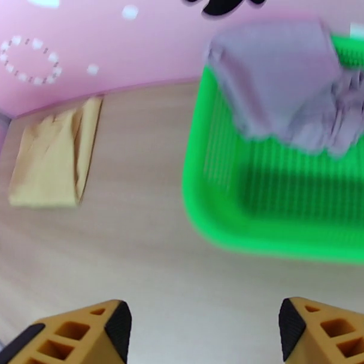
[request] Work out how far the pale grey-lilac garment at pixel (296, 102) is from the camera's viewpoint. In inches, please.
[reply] 10.3 inches
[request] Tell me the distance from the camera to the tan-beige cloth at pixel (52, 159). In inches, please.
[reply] 17.6 inches
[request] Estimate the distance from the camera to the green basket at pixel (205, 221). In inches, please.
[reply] 9.3 inches
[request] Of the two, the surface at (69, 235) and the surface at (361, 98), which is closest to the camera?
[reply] The surface at (361, 98)
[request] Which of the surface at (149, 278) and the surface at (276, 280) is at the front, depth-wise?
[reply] The surface at (276, 280)
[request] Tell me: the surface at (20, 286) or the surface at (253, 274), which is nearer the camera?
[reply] The surface at (253, 274)
